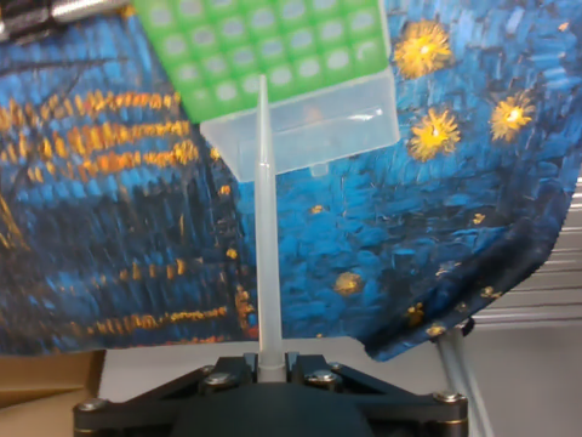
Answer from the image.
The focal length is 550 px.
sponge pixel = No sponge in view.
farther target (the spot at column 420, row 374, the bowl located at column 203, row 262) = Not in frame.
